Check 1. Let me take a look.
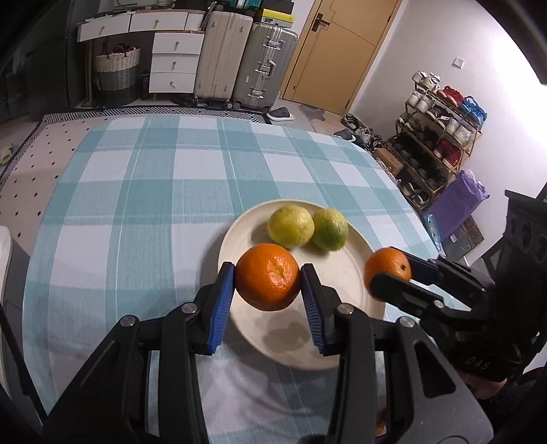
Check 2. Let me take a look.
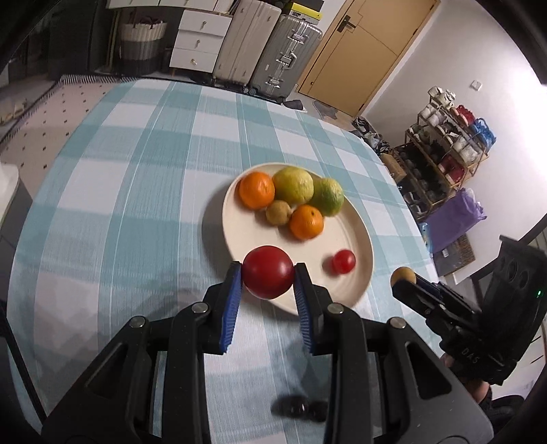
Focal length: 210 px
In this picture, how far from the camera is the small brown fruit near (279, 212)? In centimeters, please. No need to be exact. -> The small brown fruit near (279, 212) appears at a camera distance of 25 centimetres.
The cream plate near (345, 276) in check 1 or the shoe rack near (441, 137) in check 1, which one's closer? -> Of the shoe rack near (441, 137) in check 1 and the cream plate near (345, 276) in check 1, the camera is closer to the cream plate.
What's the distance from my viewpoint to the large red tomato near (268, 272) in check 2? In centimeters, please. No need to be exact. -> Looking through the camera, the large red tomato near (268, 272) in check 2 is about 11 centimetres away.
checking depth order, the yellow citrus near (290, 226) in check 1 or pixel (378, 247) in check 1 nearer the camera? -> Out of the yellow citrus near (290, 226) in check 1 and pixel (378, 247) in check 1, closest to the camera is the yellow citrus near (290, 226) in check 1.
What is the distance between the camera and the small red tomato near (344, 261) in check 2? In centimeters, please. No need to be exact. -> The image puts the small red tomato near (344, 261) in check 2 at a depth of 25 centimetres.
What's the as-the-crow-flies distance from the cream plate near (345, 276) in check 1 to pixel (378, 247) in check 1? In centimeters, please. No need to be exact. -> Measured point to point, the cream plate near (345, 276) in check 1 and pixel (378, 247) in check 1 are 11 centimetres apart.
